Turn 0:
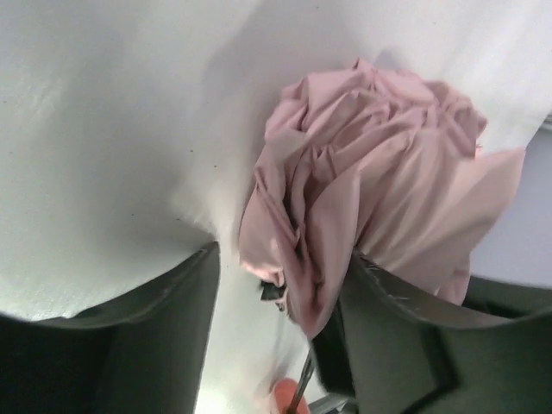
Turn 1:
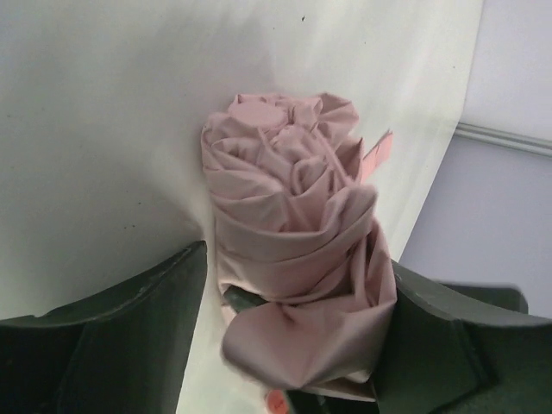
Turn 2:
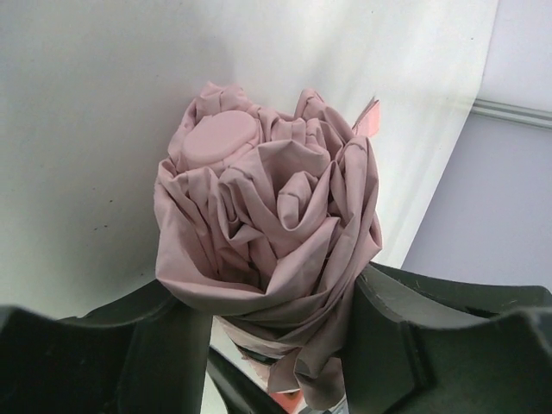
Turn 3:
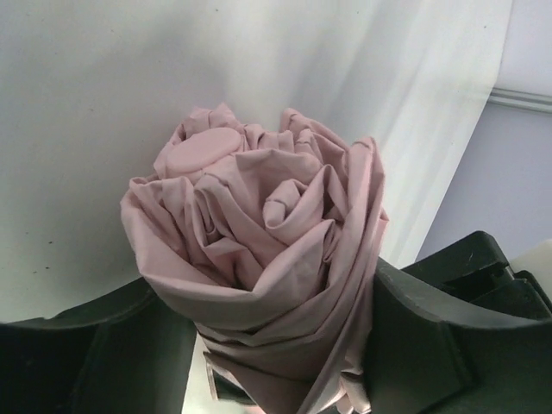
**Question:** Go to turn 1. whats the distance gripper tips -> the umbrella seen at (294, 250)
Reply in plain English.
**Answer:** From the end effector fingertips to the umbrella seen at (294, 250) it is 4.4 cm.

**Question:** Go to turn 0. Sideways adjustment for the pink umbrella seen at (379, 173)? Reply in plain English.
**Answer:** The lateral move that lines the hand up with the pink umbrella seen at (379, 173) is 4.2 cm to the right.

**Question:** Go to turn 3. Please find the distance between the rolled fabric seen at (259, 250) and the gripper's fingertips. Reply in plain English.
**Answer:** The distance separating the rolled fabric seen at (259, 250) from the fingertips is 6.1 cm.

